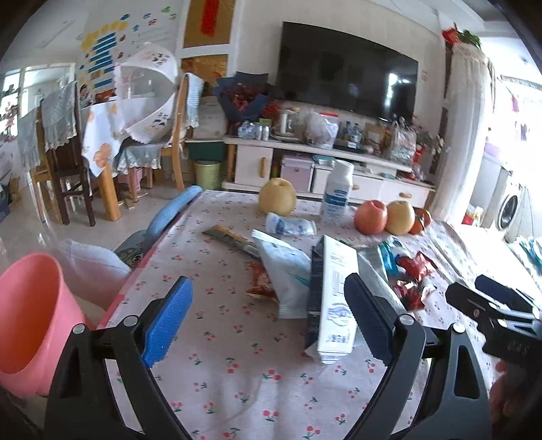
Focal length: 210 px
Between the surface at <102, 194> and the surface at <219, 157>, which is nearer the lens? Tell me briefly.

The surface at <102, 194>, it seems.

The surface at <207, 144> is less than 0.8 metres from camera, true?

nope

Between the surface at <102, 194> and the surface at <280, 346>, what's the distance? Answer in a sentence.

That's roughly 1.39 metres.

depth from camera for the surface at <280, 346>
Tell me briefly.

0.19 metres or so.

Ranking the surface at <330, 166> and the surface at <139, 79> by distance from the camera, which comes out farther? Tell me briefly.

Looks like the surface at <330, 166>.

What's the distance to the surface at <356, 171> from the camera position? Answer in a sentence.

Its depth is about 1.41 metres.

If you measured straight from the surface at <356, 171> to the surface at <330, 166> with a ruler, what would you get? Tell me briefly.

Estimated: 0.21 metres.

